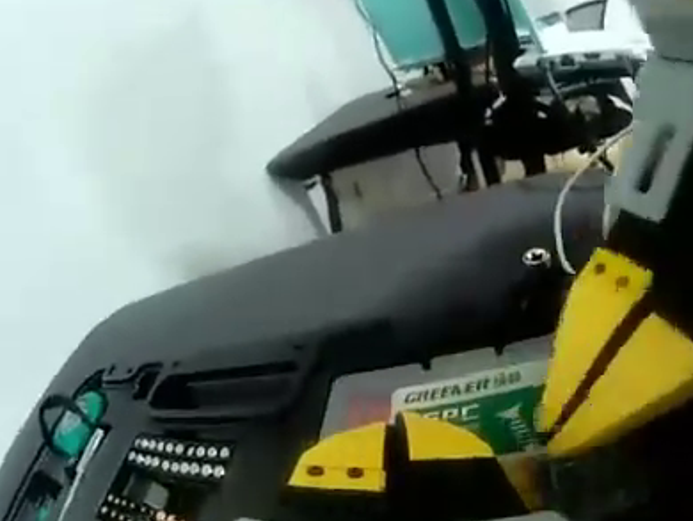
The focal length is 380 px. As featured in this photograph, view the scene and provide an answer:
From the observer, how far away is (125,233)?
589 millimetres

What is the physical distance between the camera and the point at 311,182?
1.13 metres

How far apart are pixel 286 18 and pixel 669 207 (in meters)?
1.63

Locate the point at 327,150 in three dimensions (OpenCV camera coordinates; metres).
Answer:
(-0.055, -0.300, 0.996)

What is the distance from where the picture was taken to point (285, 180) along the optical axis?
3.778ft

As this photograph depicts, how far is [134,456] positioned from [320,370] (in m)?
0.12

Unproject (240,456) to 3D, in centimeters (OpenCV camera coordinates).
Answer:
(-4.6, 7.9, 13.6)

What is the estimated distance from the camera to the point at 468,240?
0.23 m

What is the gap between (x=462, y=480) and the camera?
0.230ft

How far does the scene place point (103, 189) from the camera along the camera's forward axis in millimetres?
553

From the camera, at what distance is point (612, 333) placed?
7.6cm

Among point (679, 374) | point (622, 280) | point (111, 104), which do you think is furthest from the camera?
point (111, 104)

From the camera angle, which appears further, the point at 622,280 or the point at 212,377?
the point at 212,377

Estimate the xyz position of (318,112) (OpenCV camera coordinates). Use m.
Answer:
(-0.126, -0.608, 1.472)

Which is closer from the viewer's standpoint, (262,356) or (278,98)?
(262,356)

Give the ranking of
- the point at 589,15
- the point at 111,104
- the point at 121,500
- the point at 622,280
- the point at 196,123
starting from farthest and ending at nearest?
the point at 589,15
the point at 196,123
the point at 111,104
the point at 121,500
the point at 622,280

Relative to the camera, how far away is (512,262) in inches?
7.53

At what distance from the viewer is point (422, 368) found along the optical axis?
5.46 inches

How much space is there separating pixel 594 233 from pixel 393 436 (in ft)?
0.54

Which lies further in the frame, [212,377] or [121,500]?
[212,377]

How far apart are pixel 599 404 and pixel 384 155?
922 millimetres

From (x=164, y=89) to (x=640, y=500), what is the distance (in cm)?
93.8

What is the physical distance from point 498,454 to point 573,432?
0.090 ft
